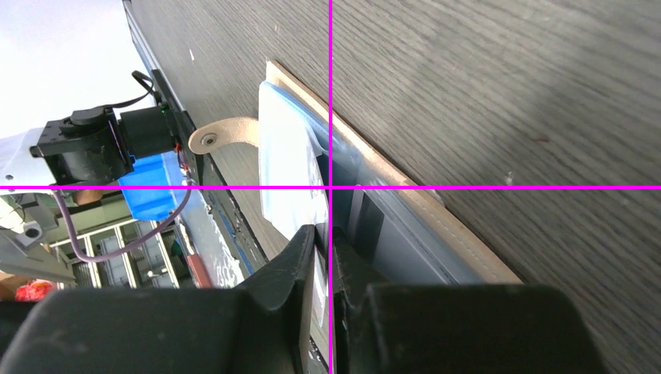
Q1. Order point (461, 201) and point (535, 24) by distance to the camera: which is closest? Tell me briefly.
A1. I'd say point (535, 24).

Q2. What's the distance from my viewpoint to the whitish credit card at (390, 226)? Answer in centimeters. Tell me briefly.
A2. Maybe 11.4 centimeters.

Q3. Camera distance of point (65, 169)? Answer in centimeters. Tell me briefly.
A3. The camera is 37.5 centimeters from point (65, 169).

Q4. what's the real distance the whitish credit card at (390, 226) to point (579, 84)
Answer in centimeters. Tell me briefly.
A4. 6.6 centimeters

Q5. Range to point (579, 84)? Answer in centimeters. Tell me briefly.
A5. Approximately 6.2 centimeters.

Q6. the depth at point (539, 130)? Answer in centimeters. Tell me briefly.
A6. Looks like 7.1 centimeters.

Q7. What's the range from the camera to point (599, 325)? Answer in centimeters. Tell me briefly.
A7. Approximately 7.3 centimeters.

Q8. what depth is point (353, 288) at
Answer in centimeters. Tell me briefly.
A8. Close to 7.9 centimeters.

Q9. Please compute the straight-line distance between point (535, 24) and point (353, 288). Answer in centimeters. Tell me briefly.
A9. Roughly 6.7 centimeters in a straight line.

